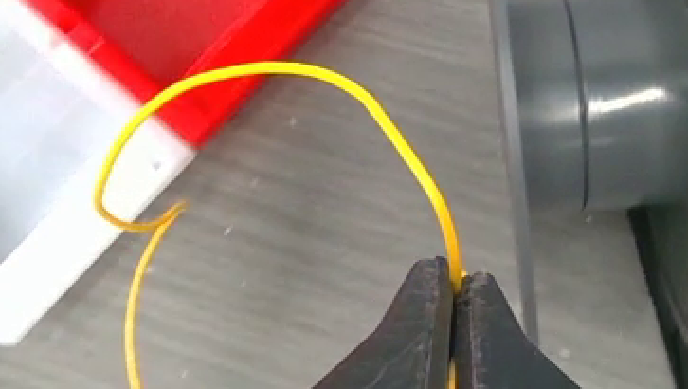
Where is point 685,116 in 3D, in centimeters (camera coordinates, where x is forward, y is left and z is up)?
(24.6, -10.8, 2.5)

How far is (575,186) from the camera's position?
0.867 ft

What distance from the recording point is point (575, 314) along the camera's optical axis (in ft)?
1.216

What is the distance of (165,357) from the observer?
0.409 m

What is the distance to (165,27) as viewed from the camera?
0.448 metres

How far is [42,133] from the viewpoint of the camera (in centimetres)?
44.9

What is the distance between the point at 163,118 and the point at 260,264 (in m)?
0.083

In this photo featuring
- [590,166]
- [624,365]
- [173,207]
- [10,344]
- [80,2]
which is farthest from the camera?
[80,2]

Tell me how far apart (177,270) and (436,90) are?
0.155 meters

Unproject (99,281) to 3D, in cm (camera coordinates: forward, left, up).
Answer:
(42.5, 11.7, -4.3)

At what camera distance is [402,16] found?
16.71 inches

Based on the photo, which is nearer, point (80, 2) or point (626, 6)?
point (626, 6)

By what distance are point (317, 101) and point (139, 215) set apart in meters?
0.105

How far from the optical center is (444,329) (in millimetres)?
113

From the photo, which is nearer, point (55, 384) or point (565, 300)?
point (565, 300)

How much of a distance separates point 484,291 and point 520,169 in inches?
3.54

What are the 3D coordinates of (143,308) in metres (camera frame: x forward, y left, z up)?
(0.417, 0.095, -0.055)

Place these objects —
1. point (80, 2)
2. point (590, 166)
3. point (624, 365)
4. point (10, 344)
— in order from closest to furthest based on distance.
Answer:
point (590, 166)
point (624, 365)
point (10, 344)
point (80, 2)

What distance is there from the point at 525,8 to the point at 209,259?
213 mm

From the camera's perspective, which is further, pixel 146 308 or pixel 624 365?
pixel 146 308

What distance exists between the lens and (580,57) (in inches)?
9.99

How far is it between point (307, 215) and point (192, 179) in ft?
0.206

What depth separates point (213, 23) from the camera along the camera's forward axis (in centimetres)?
44.3
